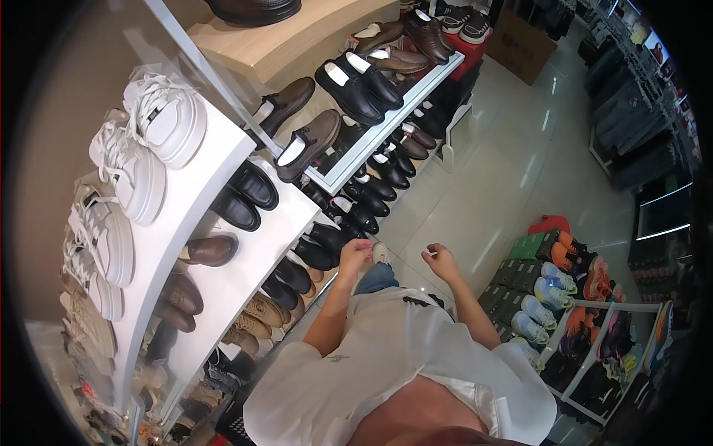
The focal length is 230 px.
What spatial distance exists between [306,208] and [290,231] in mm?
83

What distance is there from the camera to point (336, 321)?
457 mm

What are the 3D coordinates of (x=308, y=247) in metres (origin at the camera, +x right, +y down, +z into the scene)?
(-0.206, 0.111, 0.919)

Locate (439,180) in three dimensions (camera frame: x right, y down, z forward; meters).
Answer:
(0.567, -0.285, 1.534)

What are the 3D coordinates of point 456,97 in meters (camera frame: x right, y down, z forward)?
(0.511, -0.645, 0.993)

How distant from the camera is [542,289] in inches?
32.71

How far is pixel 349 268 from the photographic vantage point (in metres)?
0.518

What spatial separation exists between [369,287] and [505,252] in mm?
1162

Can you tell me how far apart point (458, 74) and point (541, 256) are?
1.033 meters

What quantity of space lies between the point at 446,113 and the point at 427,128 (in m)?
0.182

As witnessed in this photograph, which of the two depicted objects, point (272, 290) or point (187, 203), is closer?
point (187, 203)

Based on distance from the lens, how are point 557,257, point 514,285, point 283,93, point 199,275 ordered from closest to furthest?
point 283,93, point 199,275, point 557,257, point 514,285

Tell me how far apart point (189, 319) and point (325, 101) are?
1037mm

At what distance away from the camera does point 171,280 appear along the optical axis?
1.846 feet

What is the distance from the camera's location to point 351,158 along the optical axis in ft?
2.220

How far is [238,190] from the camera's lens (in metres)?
0.591

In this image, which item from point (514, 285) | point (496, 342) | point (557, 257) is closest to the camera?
point (496, 342)

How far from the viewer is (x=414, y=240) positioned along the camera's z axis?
1.483 meters

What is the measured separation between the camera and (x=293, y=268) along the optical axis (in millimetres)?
950

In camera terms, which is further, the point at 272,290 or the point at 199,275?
the point at 272,290

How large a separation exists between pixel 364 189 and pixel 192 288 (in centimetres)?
89.8

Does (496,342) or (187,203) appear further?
(496,342)

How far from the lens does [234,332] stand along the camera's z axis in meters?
0.858
